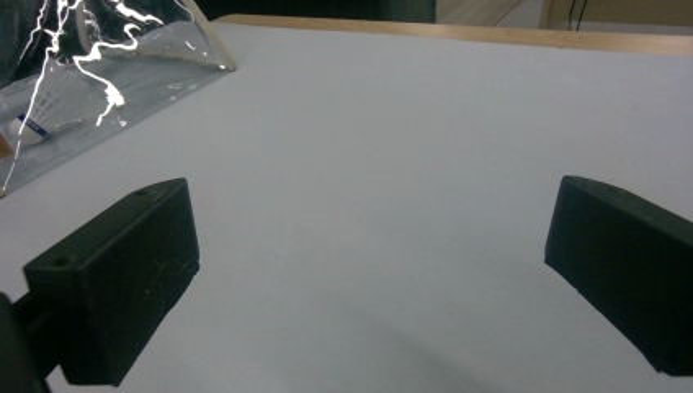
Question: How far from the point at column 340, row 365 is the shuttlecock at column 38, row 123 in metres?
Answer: 0.396 m

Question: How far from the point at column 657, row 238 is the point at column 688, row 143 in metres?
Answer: 0.204 m

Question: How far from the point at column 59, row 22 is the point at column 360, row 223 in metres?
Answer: 0.438 m

